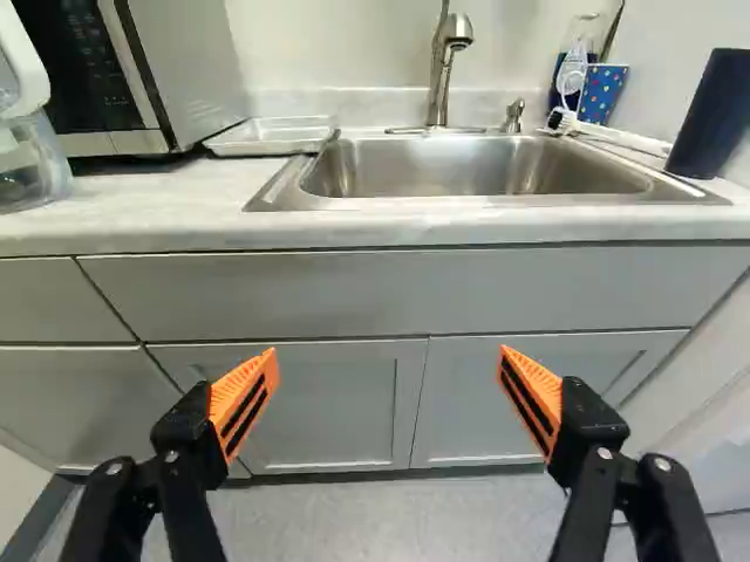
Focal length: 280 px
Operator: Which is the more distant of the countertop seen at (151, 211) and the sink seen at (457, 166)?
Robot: sink
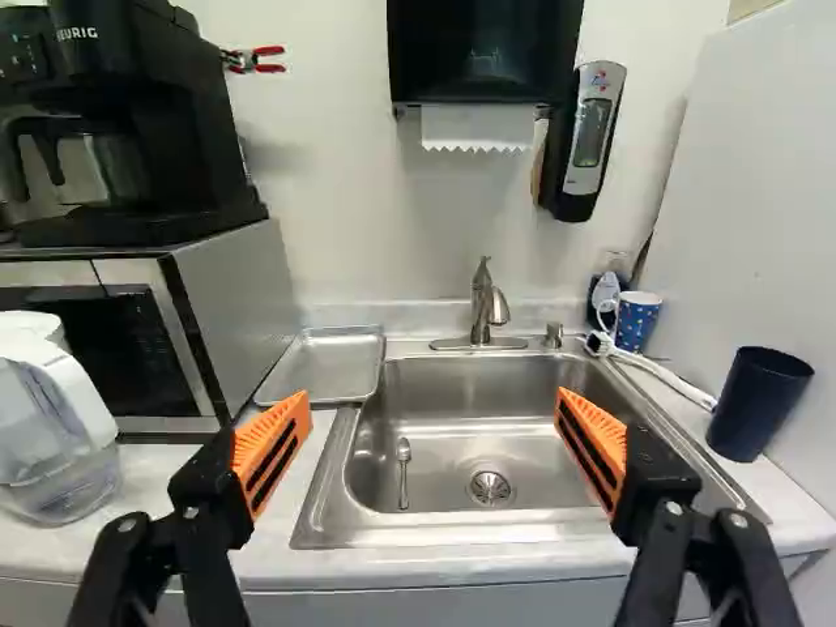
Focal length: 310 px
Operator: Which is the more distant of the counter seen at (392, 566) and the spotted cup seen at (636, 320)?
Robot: spotted cup
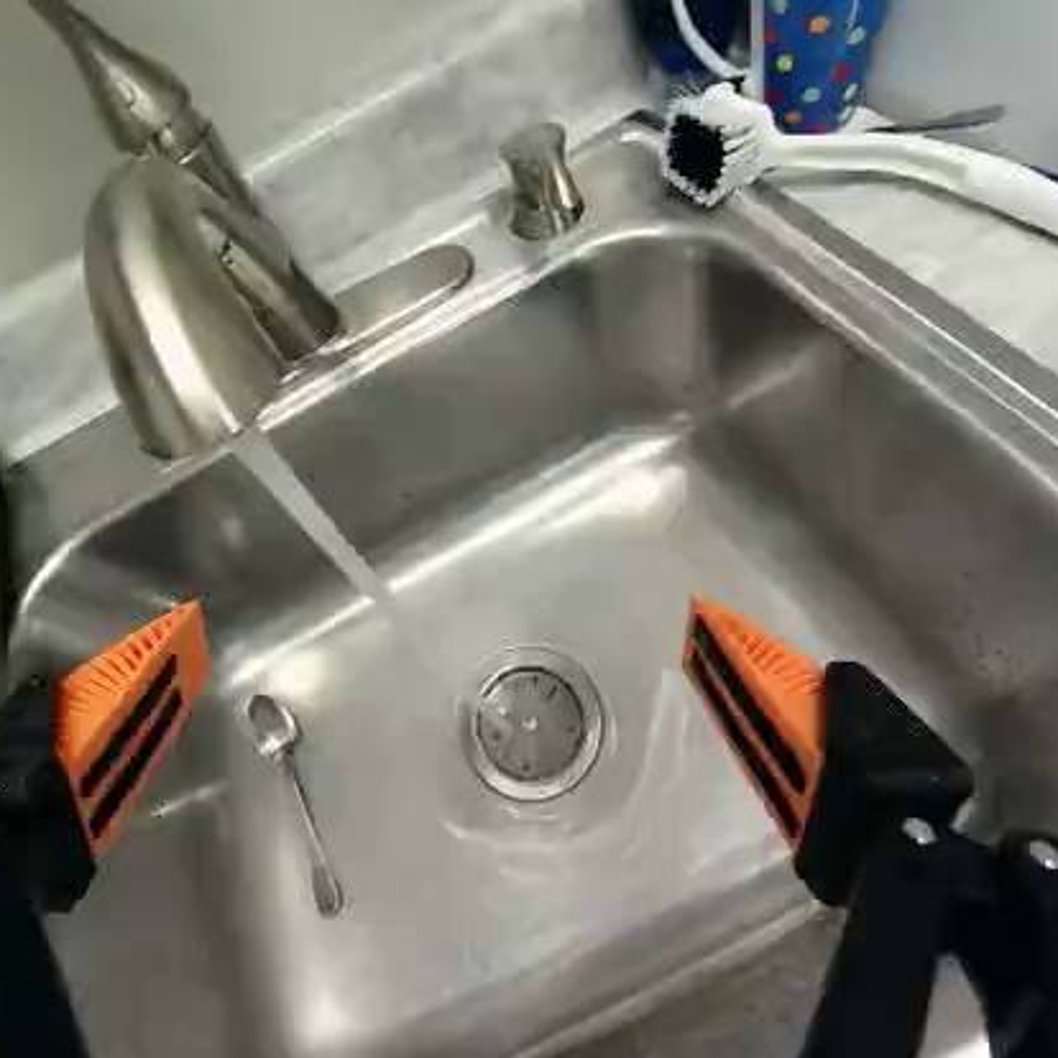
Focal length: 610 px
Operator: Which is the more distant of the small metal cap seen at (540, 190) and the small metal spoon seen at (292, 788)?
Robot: small metal spoon
